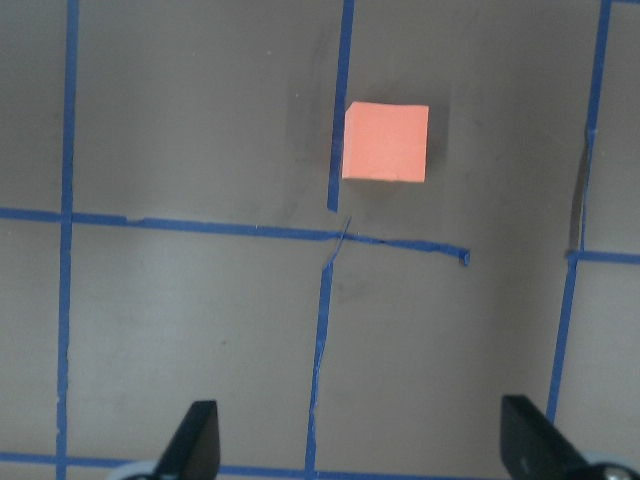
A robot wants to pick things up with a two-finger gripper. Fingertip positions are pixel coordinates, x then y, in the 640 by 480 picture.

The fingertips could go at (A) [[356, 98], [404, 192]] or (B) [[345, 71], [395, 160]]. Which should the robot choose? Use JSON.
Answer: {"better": "A", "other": "finger_hits_object"}

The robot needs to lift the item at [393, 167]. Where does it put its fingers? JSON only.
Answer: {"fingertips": [[335, 143], [430, 147]]}

